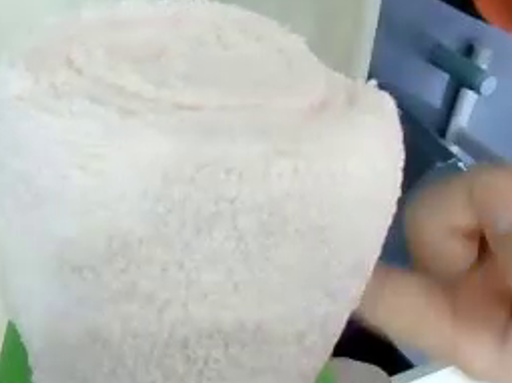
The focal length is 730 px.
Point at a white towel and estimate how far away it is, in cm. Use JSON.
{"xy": [193, 185], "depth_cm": 8.5}
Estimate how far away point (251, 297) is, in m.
0.092
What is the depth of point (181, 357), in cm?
9.5
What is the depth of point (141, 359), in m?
0.095
